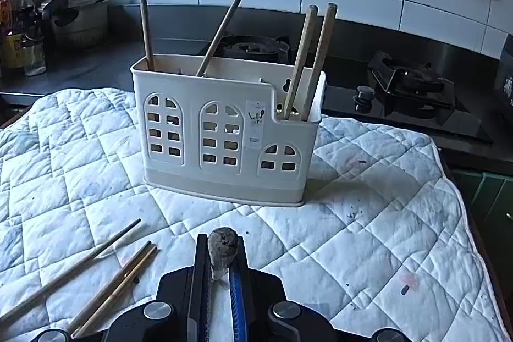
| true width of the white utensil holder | 18.5 centimeters |
